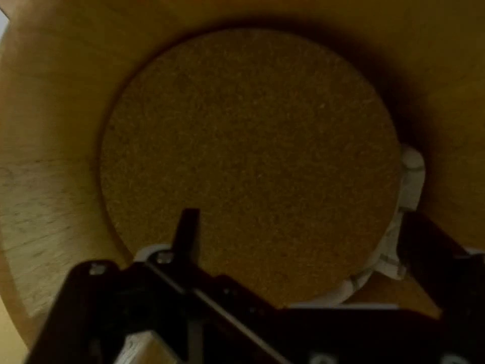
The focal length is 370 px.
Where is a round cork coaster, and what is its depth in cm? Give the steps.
Location: (249, 137)
Endpoints: (114, 107), (393, 209)
Apparent size = √((393 − 114)² + (209 − 107)²) = 297 px
Actual size ≈ 18.3 cm
Distance from the camera = focal length × actual size ÷ apparent size = 370 × 18.3 ÷ 297 = 22.8 cm
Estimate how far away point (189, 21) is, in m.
0.200
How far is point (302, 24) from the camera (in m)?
0.205
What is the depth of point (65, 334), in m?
0.083
